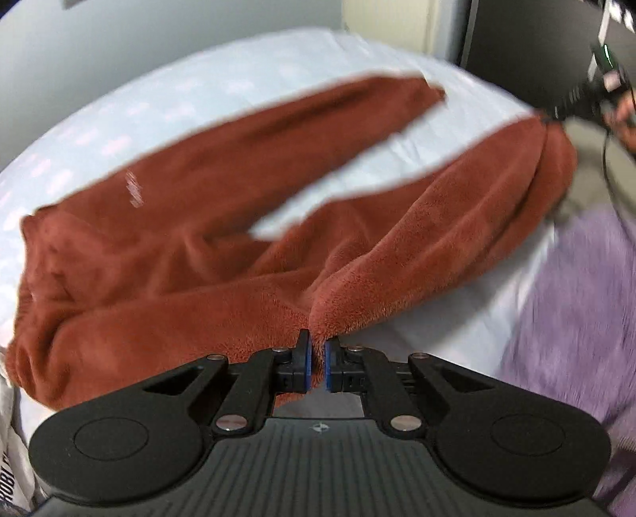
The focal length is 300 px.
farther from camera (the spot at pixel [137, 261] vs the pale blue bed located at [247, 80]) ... pale blue bed located at [247, 80]
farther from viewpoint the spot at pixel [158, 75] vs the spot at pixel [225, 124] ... spot at pixel [158, 75]
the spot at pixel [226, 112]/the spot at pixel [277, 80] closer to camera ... spot at pixel [226, 112]
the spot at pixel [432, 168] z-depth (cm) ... 39.0
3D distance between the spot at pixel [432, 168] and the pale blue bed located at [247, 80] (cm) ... 51.1
